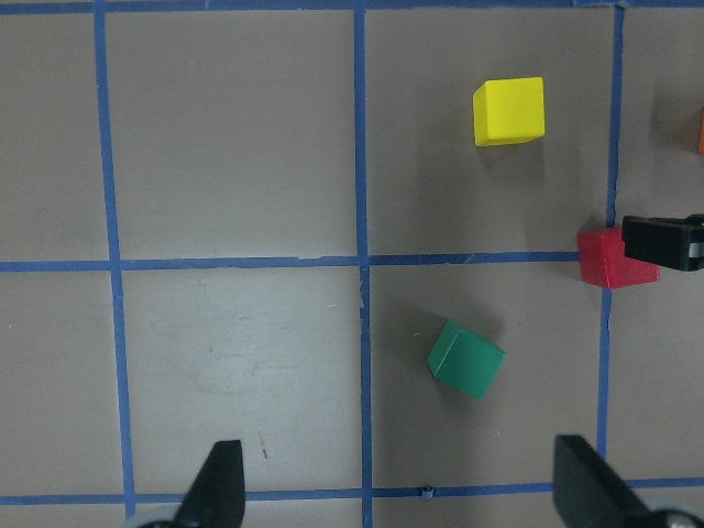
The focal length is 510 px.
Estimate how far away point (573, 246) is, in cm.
49.8
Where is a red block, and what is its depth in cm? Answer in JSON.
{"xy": [607, 268], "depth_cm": 45.0}
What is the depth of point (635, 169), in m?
0.492
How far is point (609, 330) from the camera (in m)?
0.508
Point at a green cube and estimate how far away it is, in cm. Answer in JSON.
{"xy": [465, 362], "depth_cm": 45.7}
